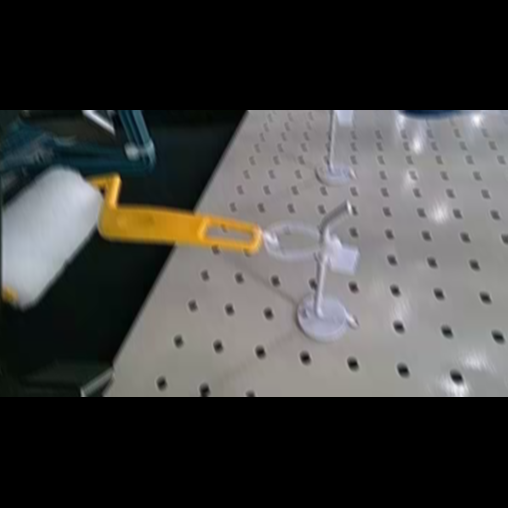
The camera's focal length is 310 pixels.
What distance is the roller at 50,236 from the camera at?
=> ~7.0 inches
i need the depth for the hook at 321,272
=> ~6.6 inches
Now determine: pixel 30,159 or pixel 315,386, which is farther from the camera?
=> Pixel 30,159
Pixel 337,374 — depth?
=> ~7.1 inches
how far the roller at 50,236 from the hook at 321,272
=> ~6.0 inches
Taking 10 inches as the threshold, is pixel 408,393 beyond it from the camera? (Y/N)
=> N
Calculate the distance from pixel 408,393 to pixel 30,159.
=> ~12.7 inches
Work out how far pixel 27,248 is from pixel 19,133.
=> ~7.9 inches
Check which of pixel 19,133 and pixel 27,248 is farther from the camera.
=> Pixel 19,133
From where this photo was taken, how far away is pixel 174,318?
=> ~8.9 inches
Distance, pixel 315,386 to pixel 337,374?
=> ~0.6 inches
